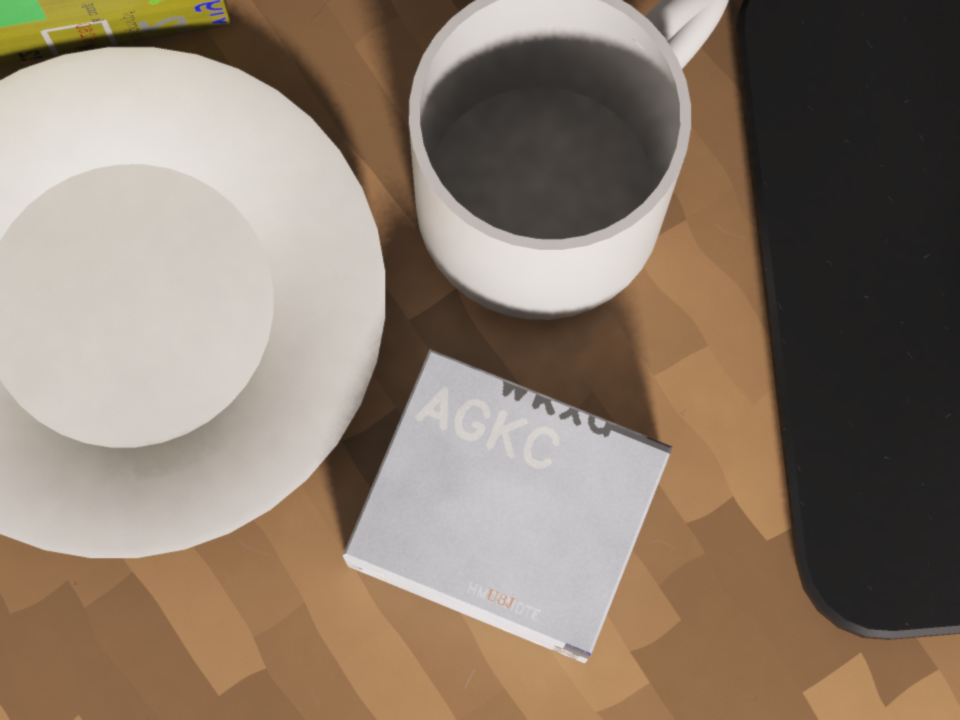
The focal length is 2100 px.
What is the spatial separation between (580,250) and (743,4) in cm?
13.7

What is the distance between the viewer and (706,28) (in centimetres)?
64.0

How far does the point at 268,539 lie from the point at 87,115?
145mm

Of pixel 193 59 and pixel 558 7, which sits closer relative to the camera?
pixel 558 7

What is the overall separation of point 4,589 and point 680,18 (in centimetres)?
26.6

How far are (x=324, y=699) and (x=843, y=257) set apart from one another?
210 millimetres

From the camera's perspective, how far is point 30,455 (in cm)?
63.9

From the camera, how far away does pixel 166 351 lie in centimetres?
65.2

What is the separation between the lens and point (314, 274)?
0.65m

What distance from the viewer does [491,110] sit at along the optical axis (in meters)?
0.67

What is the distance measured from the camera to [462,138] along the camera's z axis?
2.187 feet

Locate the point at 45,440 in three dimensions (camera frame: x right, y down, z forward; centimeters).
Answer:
(-13.3, 2.5, 64.3)

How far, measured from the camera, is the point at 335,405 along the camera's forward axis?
63.9cm

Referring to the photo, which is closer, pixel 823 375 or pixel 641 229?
pixel 641 229

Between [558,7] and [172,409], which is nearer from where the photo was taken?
[558,7]

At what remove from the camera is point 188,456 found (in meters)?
0.64

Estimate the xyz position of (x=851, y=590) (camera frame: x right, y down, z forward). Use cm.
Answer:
(11.2, 6.9, 63.2)
